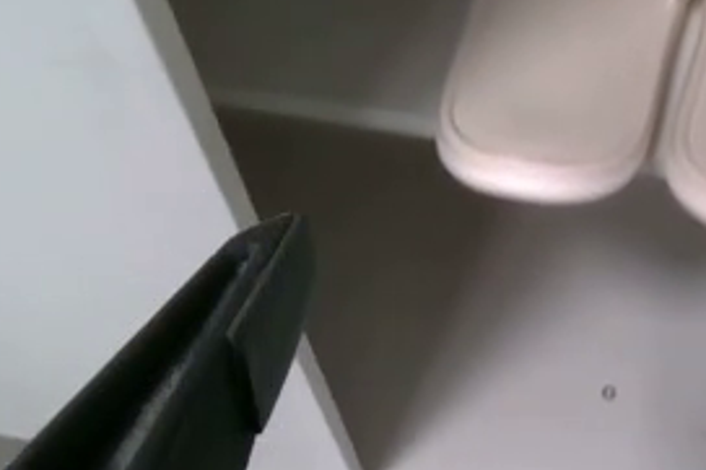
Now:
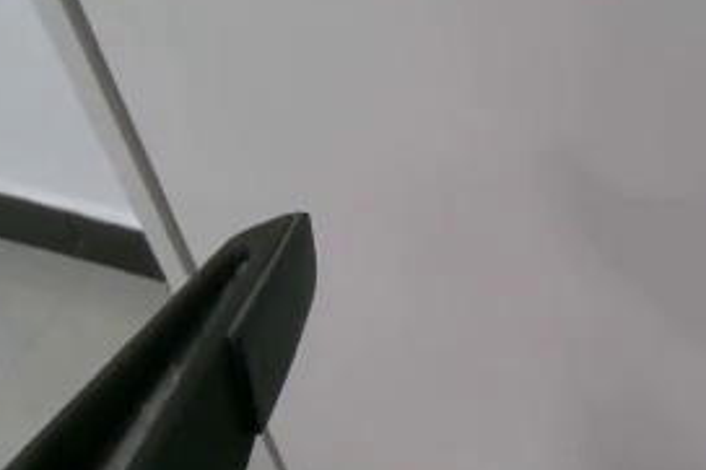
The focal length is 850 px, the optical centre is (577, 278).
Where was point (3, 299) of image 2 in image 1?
out of view
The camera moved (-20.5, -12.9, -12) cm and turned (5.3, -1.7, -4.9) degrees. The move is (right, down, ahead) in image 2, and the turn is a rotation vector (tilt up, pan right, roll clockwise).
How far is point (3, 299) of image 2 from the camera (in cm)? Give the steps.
Same point in image 1: out of view, so can't triangulate
Depth ≈ 90.7 cm
